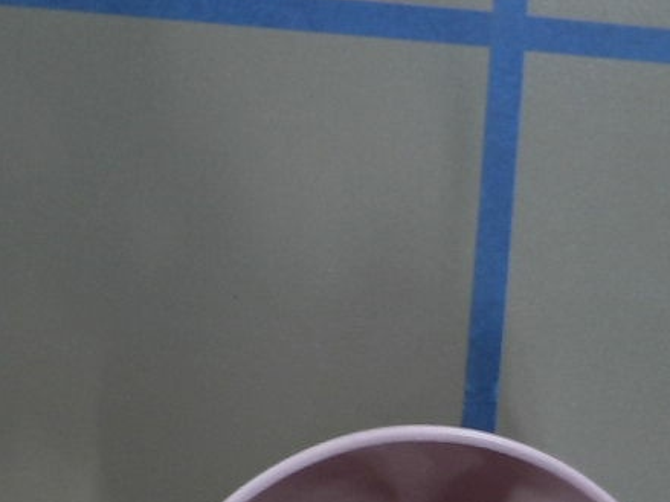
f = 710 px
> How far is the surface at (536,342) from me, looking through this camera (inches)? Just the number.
7.7
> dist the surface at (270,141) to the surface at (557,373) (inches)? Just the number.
4.1
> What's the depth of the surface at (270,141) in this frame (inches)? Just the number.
7.8
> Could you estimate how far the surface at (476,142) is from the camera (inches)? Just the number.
7.8
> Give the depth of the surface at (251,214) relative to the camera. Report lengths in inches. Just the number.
7.8
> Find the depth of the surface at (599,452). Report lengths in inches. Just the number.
7.7
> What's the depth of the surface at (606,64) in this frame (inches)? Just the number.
7.8
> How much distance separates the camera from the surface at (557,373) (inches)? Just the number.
7.7
